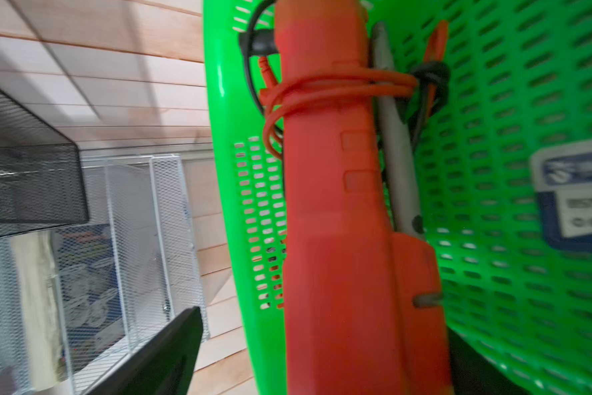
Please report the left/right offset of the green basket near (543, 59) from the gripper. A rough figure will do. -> Right 3 inches
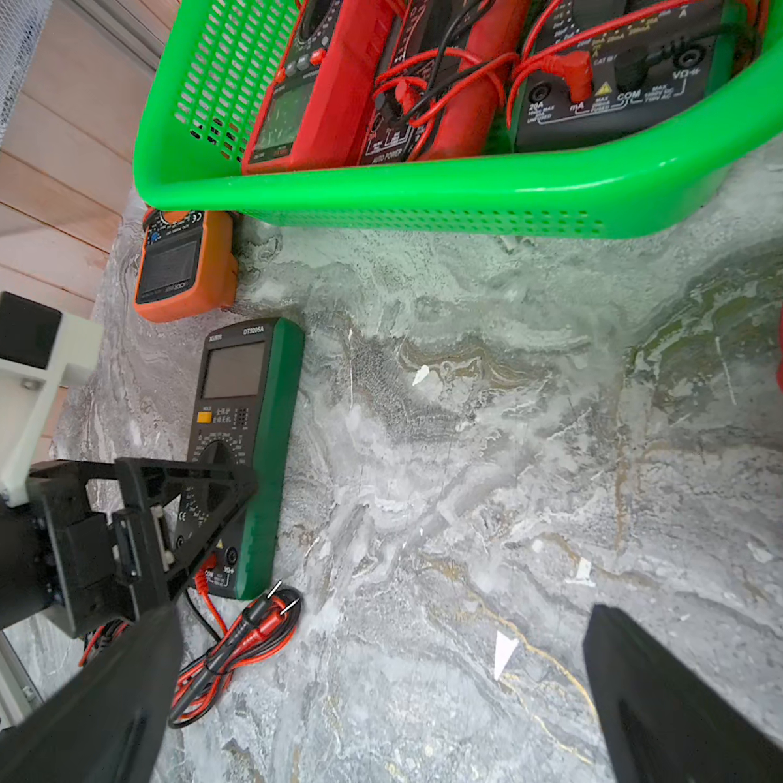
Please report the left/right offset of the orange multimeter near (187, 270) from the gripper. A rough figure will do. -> Left 6 inches
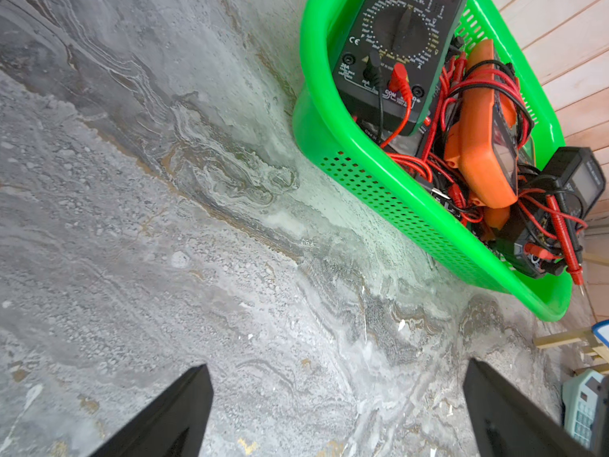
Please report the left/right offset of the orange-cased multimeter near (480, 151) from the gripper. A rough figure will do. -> Right 5 inches
